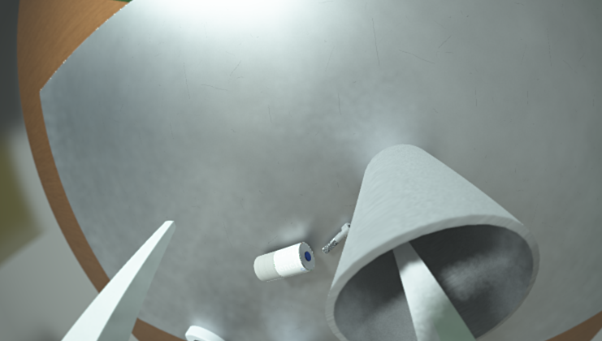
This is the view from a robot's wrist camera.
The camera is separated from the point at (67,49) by 46.5 inches.
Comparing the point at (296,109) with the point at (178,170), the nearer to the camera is the point at (296,109).
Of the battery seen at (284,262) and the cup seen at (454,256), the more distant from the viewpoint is the battery.
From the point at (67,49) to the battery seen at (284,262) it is 97.7 inches.
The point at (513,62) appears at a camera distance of 4.5 inches.
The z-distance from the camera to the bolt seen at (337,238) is 7.5 inches.
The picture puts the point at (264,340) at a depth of 11.9 inches.
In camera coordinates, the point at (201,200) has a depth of 8.6 inches.
